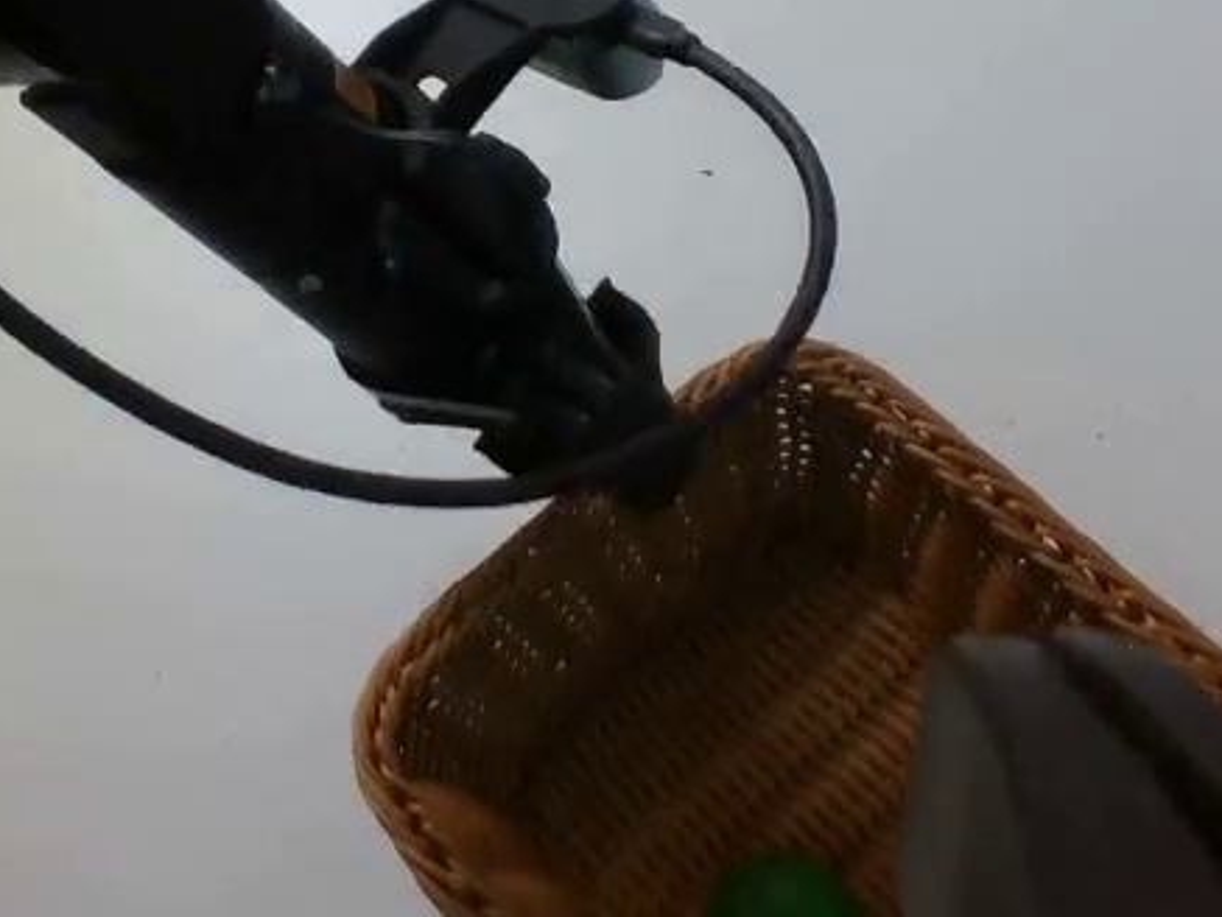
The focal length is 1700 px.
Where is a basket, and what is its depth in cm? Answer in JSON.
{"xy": [658, 700], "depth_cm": 52.5}
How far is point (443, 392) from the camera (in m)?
0.416
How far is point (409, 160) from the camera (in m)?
0.378
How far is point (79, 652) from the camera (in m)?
0.583
